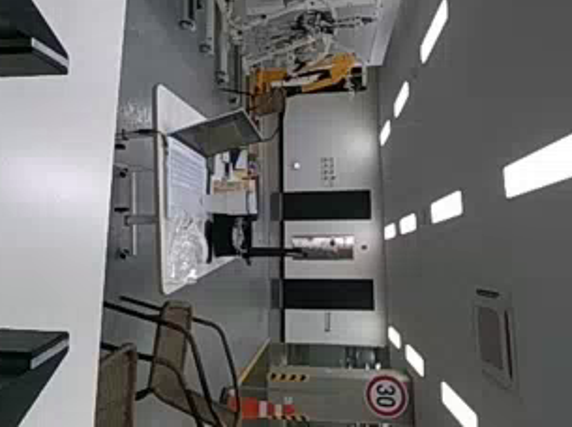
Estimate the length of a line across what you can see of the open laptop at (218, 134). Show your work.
True span ≈ 21.7 cm
Edges: (188, 144), (255, 124)
Span in the image = sqrt((255 - 188)^2 + (144 - 124)^2) = 70 px
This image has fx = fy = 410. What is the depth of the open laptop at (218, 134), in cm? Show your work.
Depth = focal length * true span / span in the image = 410 * 21.7 / 70 = 127.1 cm
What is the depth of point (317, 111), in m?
9.900
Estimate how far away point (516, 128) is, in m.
3.278
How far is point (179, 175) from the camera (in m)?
1.233
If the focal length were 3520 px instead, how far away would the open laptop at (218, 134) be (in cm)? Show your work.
Depth = focal length * true span / span in the image = 3520 * 21.7 / 70 = 1091.2 cm
